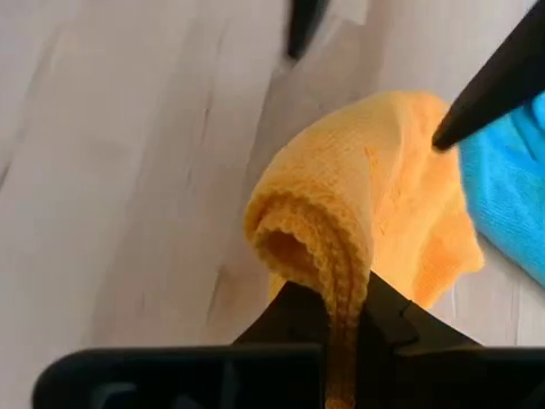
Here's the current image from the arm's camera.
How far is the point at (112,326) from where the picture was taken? 6.0 inches
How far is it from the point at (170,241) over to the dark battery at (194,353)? not in frame
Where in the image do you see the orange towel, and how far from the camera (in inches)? (323,256), 3.2 inches
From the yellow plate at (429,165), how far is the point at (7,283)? not visible
